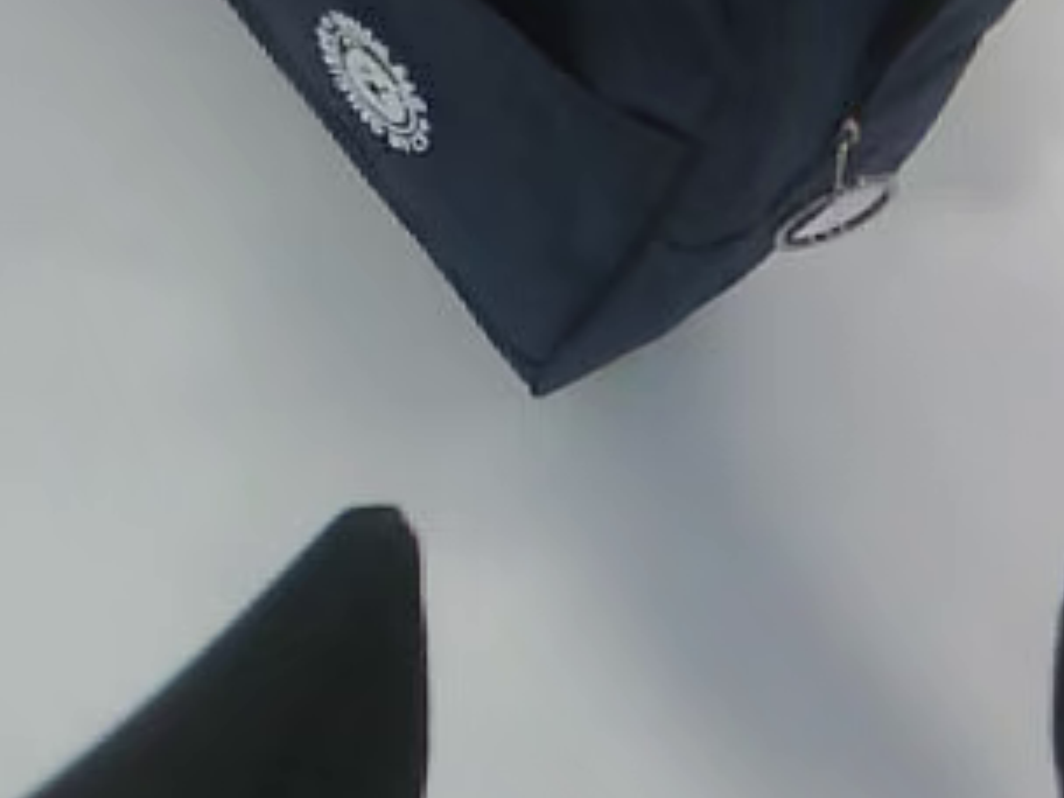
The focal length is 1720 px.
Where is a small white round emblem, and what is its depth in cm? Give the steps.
Location: (372, 78)
Edge pixels: (323, 19), (426, 148)
Span in pixels = √((426 - 323)² + (148 - 19)²) = 165 px
Physical span ≈ 3.1 cm
Distance = focal length × physical span / span in pixels = 1720 × 3.1 / 165 = 32.3 cm
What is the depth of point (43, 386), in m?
0.392
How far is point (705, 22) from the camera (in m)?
0.261
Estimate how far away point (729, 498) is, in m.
0.414
